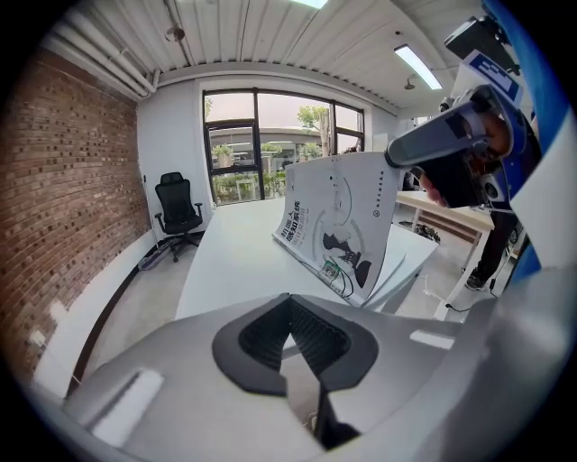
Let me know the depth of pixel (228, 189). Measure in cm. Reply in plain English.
The z-distance from the camera to pixel (228, 189) is 241 cm.
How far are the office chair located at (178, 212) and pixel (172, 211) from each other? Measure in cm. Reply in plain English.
Straight-line distance, the office chair located at (178, 212) to pixel (172, 211): 8 cm.
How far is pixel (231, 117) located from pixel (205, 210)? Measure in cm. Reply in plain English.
The segment joining pixel (231, 117) and pixel (205, 210) has a length of 173 cm.
